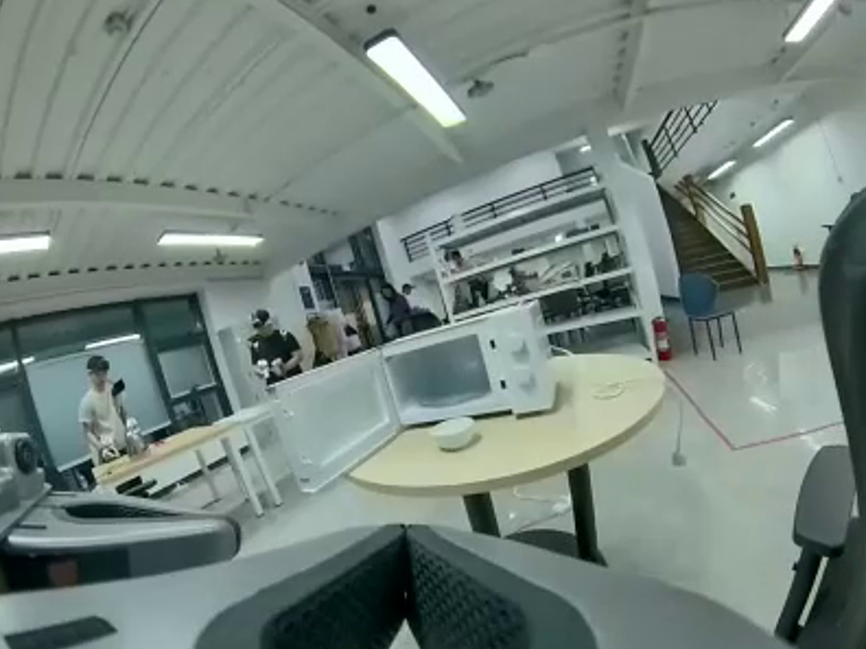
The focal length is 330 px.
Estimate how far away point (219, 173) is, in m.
2.480
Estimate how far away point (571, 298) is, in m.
3.572
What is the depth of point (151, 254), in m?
3.363
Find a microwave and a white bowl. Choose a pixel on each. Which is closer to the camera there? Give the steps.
Microwave: at (482, 366), depth ≈ 84.0 cm
White bowl: at (451, 435), depth ≈ 69.8 cm
Comparison: 69.8 < 84.0
Answer: white bowl
